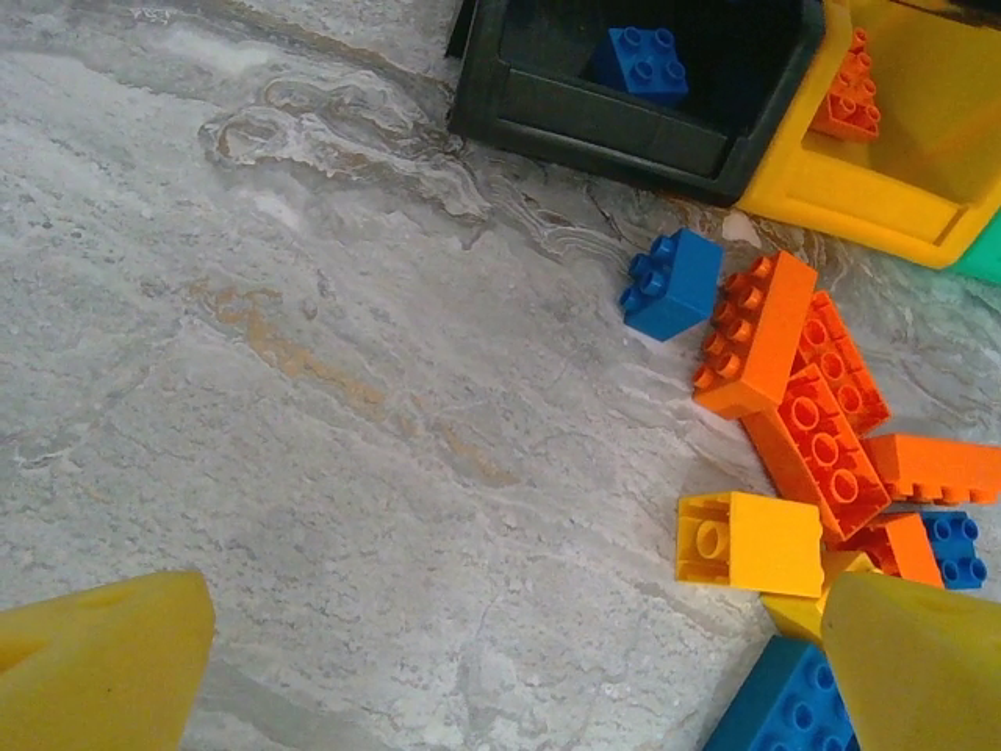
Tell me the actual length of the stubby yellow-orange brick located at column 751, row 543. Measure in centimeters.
5 cm

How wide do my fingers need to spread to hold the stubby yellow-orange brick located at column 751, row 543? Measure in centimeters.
3 cm

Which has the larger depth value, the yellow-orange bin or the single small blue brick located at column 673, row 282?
The yellow-orange bin

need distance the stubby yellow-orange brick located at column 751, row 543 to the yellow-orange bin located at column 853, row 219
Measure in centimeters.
15 cm

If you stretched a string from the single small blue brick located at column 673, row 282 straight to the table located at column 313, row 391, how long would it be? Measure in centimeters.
13 cm

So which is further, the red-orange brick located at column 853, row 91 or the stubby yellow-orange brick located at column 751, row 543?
The red-orange brick

